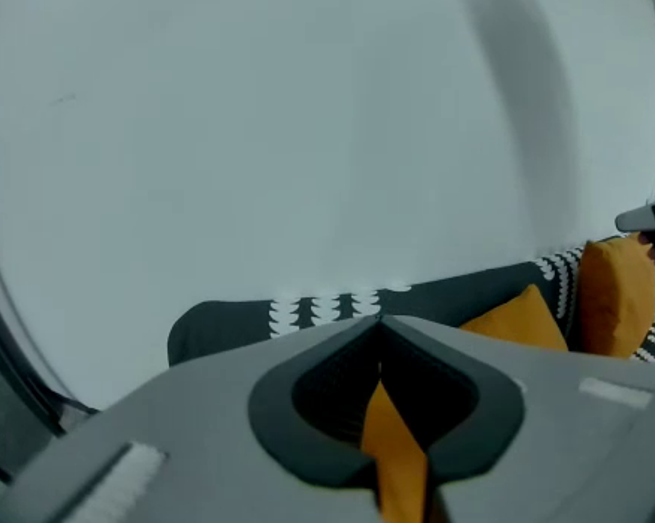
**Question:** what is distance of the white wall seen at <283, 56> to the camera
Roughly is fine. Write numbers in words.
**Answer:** twenty-five centimetres

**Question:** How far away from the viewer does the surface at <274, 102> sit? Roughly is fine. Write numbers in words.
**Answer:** twenty-eight centimetres

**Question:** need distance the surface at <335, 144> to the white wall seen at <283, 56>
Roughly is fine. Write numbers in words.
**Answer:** sixteen centimetres

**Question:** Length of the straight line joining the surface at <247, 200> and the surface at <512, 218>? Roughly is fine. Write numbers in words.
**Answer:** fifty-three centimetres

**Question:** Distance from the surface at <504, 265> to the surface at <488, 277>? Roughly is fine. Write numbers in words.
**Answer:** eight centimetres

